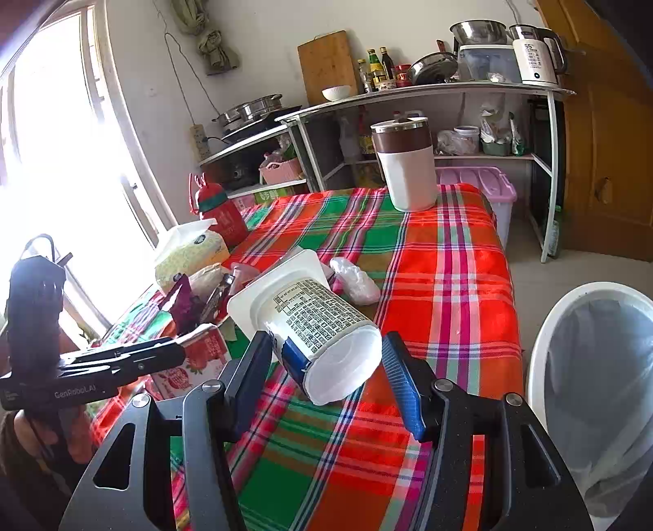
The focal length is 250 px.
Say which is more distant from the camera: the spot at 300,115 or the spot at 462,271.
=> the spot at 300,115
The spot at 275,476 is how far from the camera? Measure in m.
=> ~0.127 meters
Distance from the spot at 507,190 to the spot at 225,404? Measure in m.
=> ~1.001 meters
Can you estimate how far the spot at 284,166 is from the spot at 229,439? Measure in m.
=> ~1.127 meters
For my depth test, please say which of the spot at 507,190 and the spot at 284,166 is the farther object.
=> the spot at 284,166
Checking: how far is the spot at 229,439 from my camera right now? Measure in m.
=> ~0.059 meters
